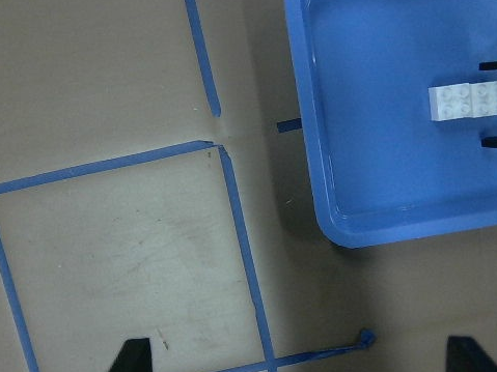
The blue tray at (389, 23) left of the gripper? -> no
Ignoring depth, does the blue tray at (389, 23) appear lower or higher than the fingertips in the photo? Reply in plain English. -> In the photo, the blue tray at (389, 23) appears higher than the fingertips.
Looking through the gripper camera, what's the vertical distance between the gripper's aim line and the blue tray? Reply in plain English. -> It's 163 mm up.
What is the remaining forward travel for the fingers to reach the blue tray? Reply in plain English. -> Roughly 325 mm.
